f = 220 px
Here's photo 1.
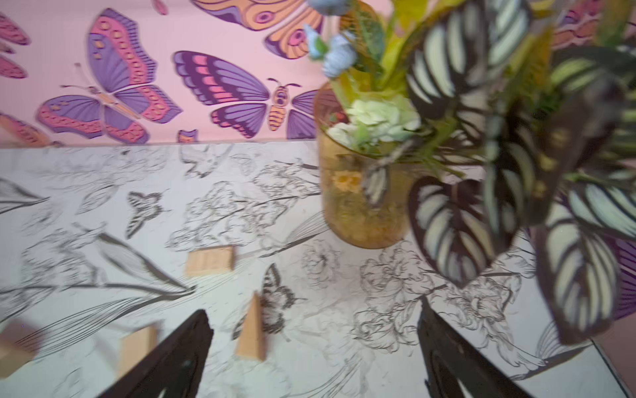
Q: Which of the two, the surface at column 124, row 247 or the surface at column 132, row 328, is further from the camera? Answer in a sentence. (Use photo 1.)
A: Between the surface at column 124, row 247 and the surface at column 132, row 328, the object deeper in the scene is the surface at column 124, row 247.
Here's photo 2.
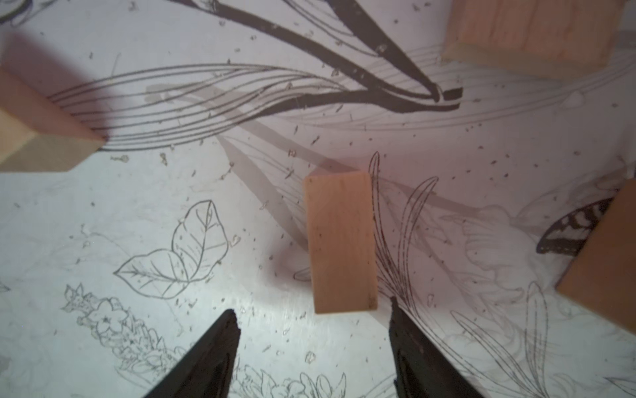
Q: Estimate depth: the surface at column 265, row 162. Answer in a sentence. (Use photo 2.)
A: The distance between the lens and the surface at column 265, row 162 is 11.1 centimeters.
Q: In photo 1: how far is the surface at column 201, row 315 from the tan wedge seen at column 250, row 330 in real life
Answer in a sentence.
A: The distance from the tan wedge seen at column 250, row 330 to the surface at column 201, row 315 is 17.0 centimeters.
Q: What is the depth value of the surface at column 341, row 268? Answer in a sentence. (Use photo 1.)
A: The surface at column 341, row 268 appears at a camera distance of 30.4 centimeters.
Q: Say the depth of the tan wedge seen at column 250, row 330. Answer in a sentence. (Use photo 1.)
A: Along the camera's viewing axis, the tan wedge seen at column 250, row 330 is 23.6 centimeters out.
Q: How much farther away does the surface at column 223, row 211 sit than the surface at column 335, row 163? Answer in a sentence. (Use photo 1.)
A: The range offset of the surface at column 223, row 211 beyond the surface at column 335, row 163 is 12.5 centimeters.
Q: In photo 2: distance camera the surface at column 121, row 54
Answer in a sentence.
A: The range from the camera to the surface at column 121, row 54 is 10.9 centimeters.
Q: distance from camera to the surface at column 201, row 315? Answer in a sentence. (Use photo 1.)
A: From where the picture was taken, the surface at column 201, row 315 is about 9.2 centimeters away.
